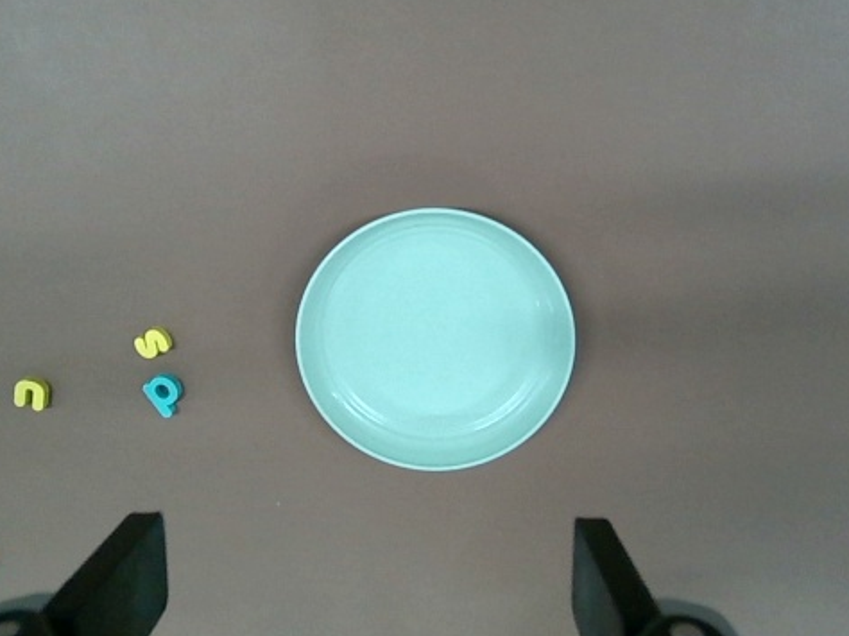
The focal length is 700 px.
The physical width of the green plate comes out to 20 centimeters.
